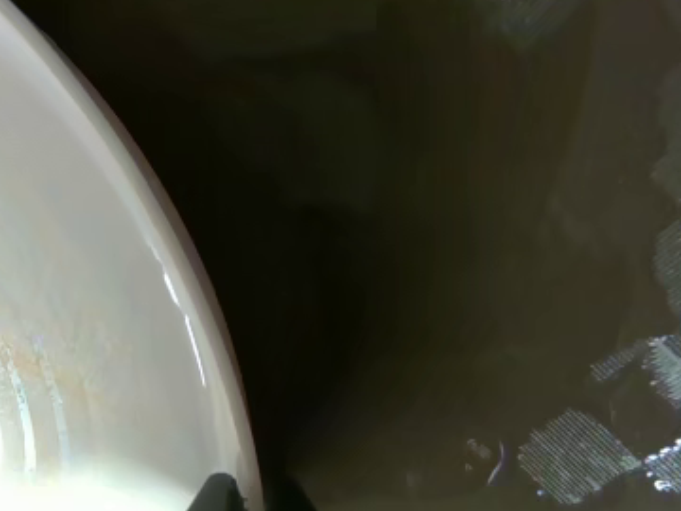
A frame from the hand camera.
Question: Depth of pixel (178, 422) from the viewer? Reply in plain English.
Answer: The camera is 98 mm from pixel (178, 422).

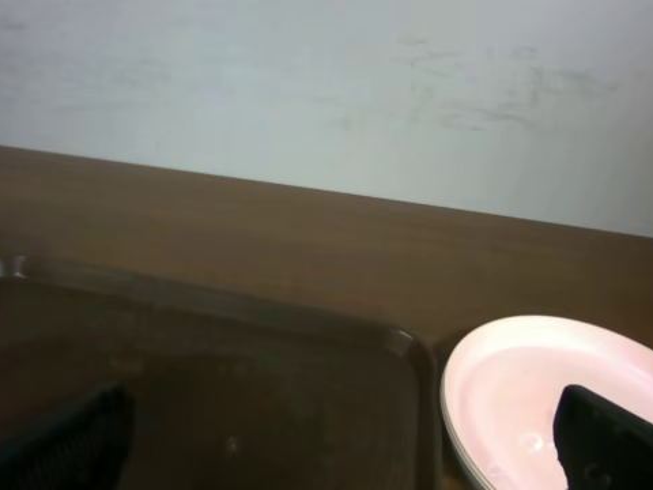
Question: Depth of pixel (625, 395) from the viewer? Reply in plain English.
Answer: The camera is 322 mm from pixel (625, 395).

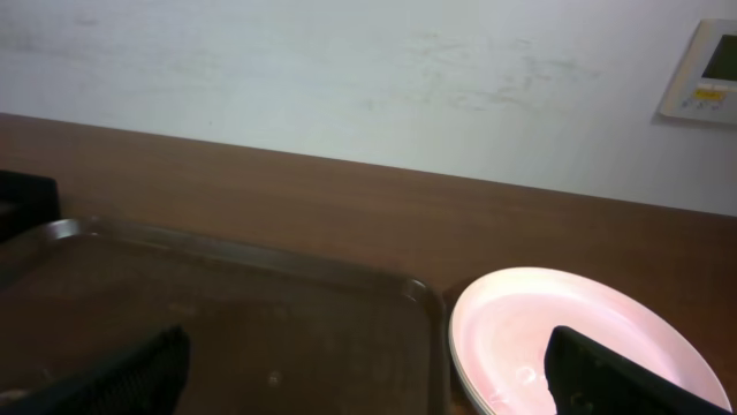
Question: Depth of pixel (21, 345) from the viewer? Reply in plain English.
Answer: The camera is 272 mm from pixel (21, 345).

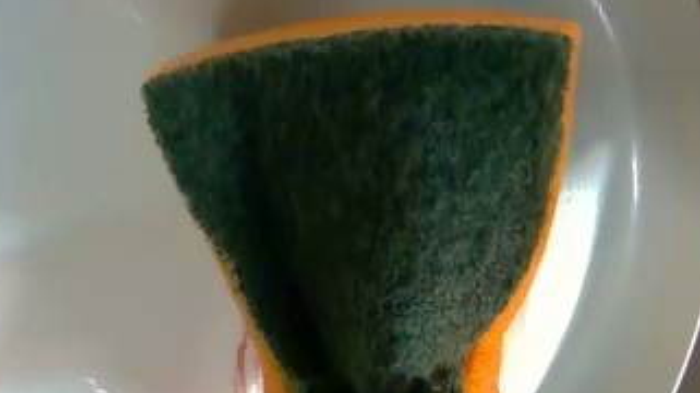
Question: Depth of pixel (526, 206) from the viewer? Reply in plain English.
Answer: The camera is 89 mm from pixel (526, 206).

